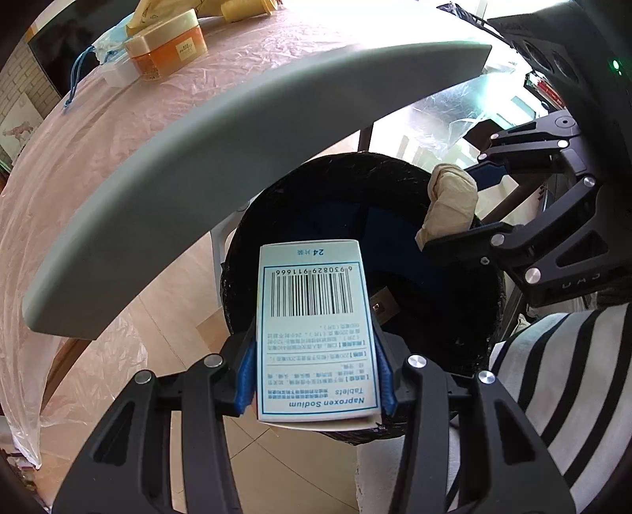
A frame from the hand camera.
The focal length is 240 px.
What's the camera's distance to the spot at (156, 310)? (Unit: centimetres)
Roughly 93.2 centimetres.
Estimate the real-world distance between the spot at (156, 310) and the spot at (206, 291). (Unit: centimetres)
I get 28.4 centimetres.
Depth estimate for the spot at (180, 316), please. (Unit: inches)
The spot at (180, 316) sits about 36.5 inches away.
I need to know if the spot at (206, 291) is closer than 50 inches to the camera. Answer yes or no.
Yes
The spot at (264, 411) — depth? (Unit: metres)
Roughly 0.076 metres.
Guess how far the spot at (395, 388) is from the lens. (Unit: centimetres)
Approximately 6.7 centimetres.
